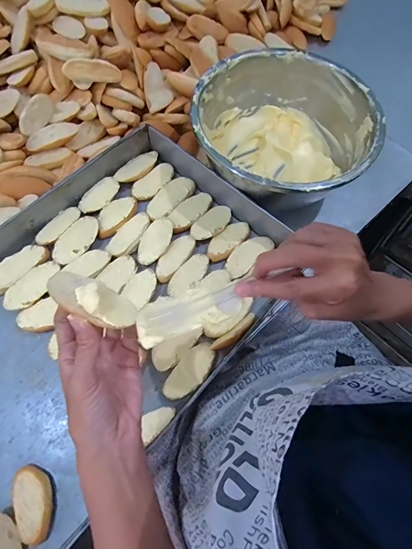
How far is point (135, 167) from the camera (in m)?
0.54
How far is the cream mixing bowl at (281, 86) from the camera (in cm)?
52.4
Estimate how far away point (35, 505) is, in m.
0.36
